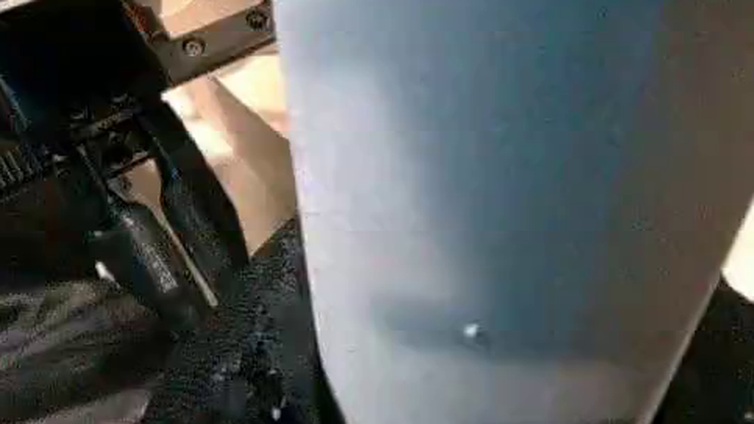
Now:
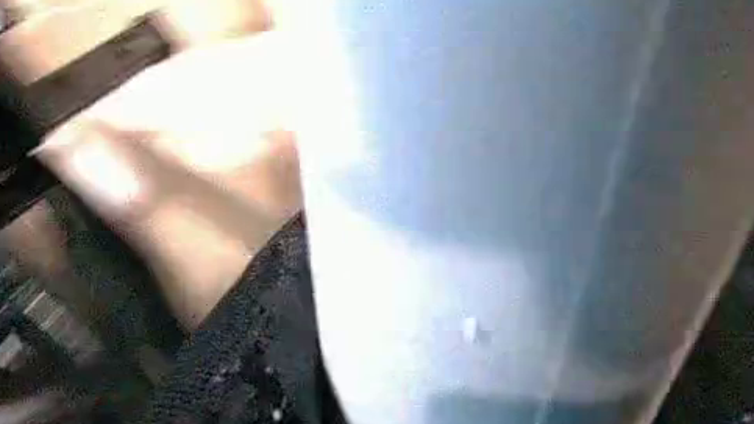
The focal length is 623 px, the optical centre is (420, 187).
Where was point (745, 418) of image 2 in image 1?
on the gripper
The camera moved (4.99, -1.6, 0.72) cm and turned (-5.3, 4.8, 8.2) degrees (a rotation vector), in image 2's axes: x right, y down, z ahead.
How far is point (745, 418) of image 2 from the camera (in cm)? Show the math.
In image 1: it moves with the camera, so can't triangulate
Depth by eye ≈ 6.3 cm
